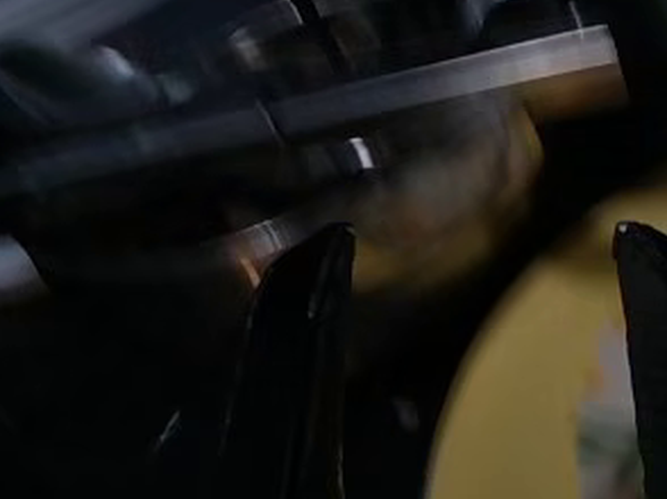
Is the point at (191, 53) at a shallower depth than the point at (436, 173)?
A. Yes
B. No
B
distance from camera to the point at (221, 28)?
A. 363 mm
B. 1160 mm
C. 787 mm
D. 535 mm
A
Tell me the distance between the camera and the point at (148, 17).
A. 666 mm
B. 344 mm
B
